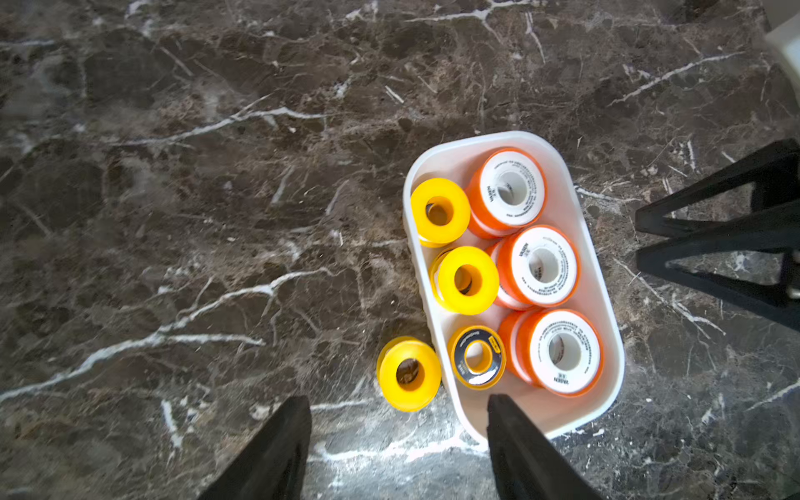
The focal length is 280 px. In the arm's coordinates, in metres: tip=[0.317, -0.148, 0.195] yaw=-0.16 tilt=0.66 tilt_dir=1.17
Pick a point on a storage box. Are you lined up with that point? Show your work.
Storage box: at (594, 281)
Spot straight below the gripper: (363, 337)
Offset right in the picture ≈ 0.209 m
Offset up in the picture ≈ 0.049 m
Picture right, in the arm's axes = (cos(yaw), sin(yaw)) = (cos(-0.16), sin(-0.16)) = (0.987, -0.159)
Picture up, in the arm's axes = (-sin(yaw), cos(yaw)) = (0.159, 0.987)
Move = offset right · picture right + offset up · picture up = 0.209 · (0.987, -0.159) + 0.049 · (0.159, 0.987) = (0.214, 0.015) m
Goal = tip + move = (0.317, -0.148) + (0.214, 0.015) = (0.531, -0.133) m
Length of the move = √(0.214² + 0.015²) = 0.215 m
Lined up (within 0.02 m)? 0.215 ≥ 0.02, so no
